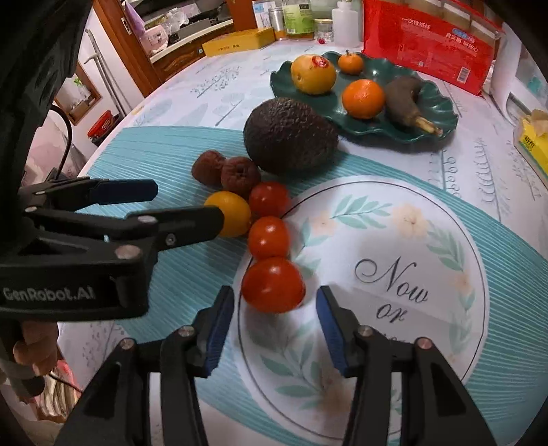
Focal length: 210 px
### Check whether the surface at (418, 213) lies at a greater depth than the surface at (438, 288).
Yep

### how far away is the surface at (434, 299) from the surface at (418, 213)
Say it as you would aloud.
Sixty-seven millimetres

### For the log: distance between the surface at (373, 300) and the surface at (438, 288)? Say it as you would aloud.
Fifty-three millimetres

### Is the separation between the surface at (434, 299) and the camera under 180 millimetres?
Yep

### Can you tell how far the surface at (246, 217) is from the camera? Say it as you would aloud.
One hundred thirty-seven millimetres

